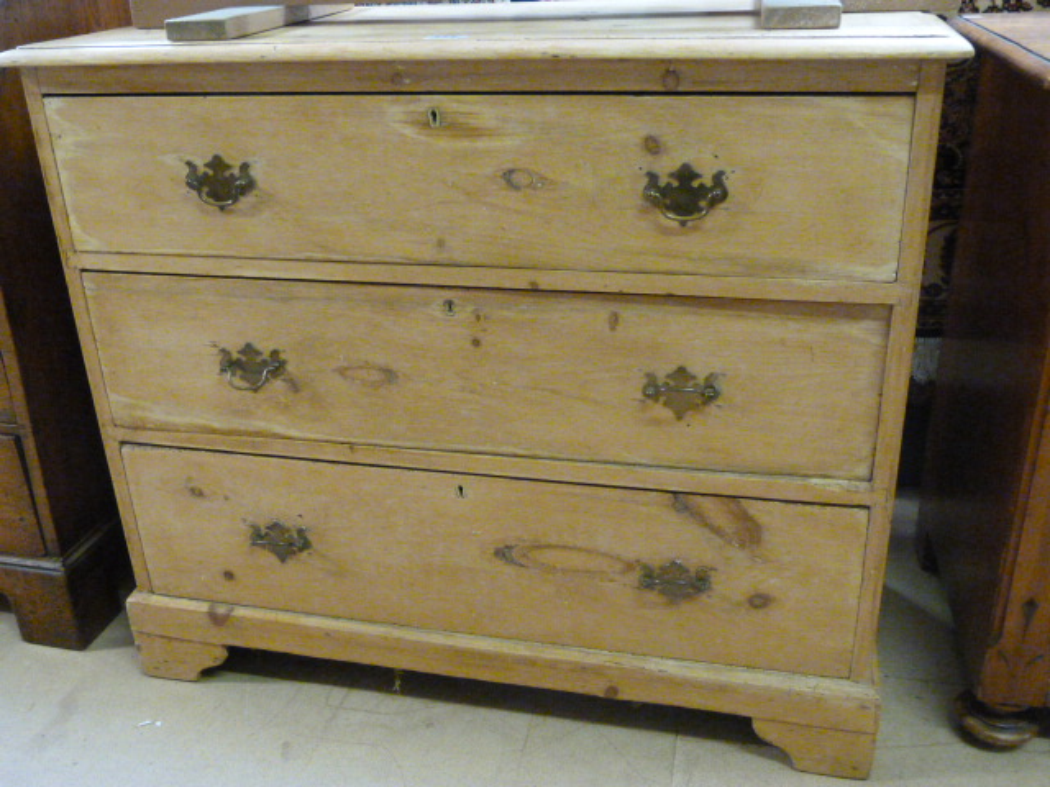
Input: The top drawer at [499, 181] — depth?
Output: ~5.4 ft
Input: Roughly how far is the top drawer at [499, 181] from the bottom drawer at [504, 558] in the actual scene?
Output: ~1.5 ft
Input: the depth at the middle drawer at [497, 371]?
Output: ~5.7 ft
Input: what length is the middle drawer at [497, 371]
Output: ~2.9 ft
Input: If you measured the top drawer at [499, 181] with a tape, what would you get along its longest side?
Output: ~2.9 ft
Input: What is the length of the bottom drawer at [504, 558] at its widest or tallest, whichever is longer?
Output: ~2.8 ft
